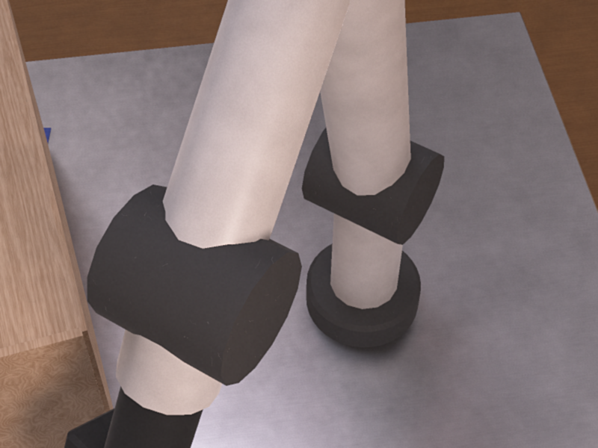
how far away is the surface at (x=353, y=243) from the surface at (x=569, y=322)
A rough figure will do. 10 in
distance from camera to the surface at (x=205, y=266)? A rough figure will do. 22 in
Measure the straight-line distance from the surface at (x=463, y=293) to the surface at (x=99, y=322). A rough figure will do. 13 in
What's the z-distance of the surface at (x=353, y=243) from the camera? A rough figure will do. 36 in
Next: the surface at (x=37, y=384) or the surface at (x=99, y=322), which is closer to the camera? the surface at (x=37, y=384)
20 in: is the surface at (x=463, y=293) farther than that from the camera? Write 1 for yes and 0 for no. 1
